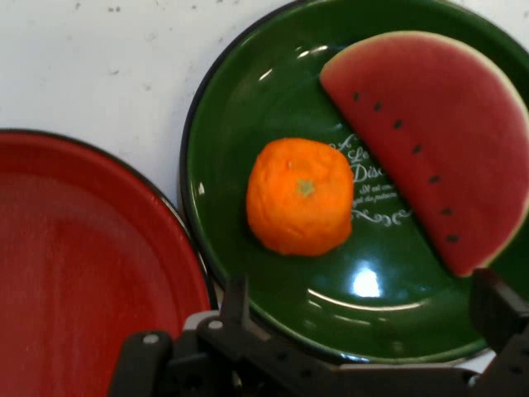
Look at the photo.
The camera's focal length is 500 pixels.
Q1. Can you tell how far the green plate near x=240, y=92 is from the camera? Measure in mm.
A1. About 315 millimeters

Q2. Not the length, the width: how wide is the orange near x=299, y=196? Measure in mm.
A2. About 56 millimeters

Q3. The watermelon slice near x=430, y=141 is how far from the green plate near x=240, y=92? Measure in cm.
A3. About 11.8 centimeters

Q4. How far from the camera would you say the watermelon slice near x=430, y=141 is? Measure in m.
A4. About 0.285 meters

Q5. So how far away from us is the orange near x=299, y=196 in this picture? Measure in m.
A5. About 0.255 meters

